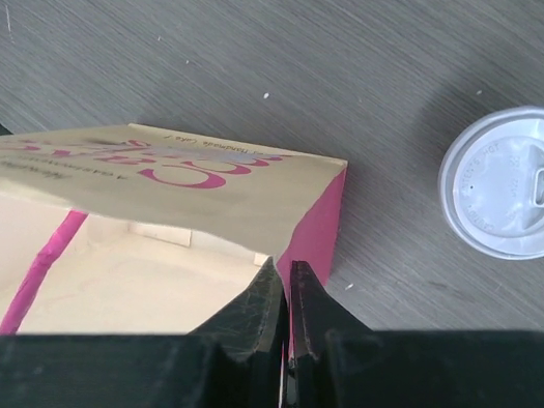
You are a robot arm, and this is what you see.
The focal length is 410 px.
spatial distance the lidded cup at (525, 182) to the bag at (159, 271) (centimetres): 28.0
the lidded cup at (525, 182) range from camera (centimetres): 22.4
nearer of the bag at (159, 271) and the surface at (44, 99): bag at (159, 271)
